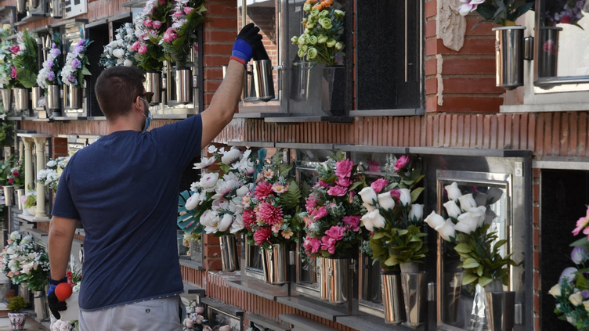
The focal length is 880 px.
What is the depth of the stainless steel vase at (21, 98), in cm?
1143.0
